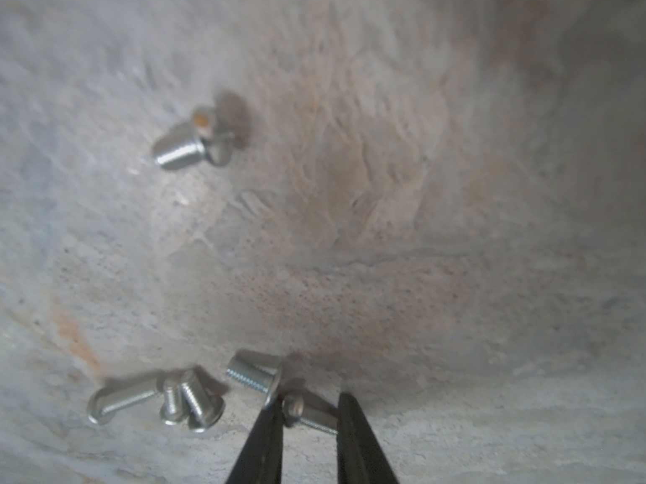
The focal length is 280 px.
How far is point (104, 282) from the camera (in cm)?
7.0
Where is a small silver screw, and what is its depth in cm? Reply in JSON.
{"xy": [108, 402], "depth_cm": 8.8}
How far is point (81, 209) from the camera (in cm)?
6.0
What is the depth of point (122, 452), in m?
0.12
